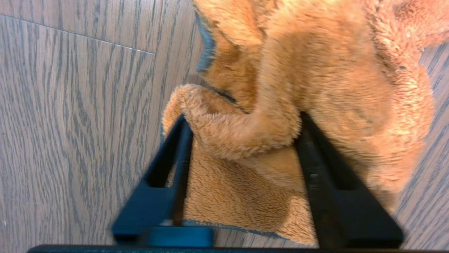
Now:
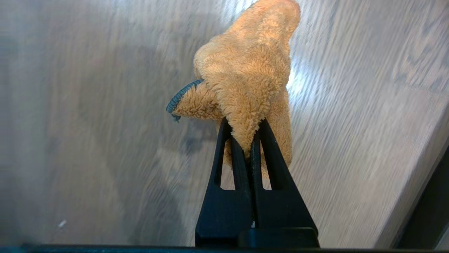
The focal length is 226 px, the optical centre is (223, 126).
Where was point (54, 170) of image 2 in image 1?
out of view
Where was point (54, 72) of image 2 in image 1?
out of view
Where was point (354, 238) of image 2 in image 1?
out of view
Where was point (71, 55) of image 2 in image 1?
out of view
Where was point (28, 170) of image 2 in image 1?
out of view
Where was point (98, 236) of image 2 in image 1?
out of view
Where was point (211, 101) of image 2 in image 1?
moved
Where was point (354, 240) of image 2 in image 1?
out of view
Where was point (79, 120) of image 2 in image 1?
out of view
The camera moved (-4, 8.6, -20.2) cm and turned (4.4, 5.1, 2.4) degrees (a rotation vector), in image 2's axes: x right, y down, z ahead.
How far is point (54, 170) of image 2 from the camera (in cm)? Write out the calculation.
Same point in image 1: out of view, so can't triangulate
Estimated depth ≈ 40.2 cm
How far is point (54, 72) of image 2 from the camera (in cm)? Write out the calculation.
Same point in image 1: out of view, so can't triangulate
Estimated depth ≈ 35.8 cm
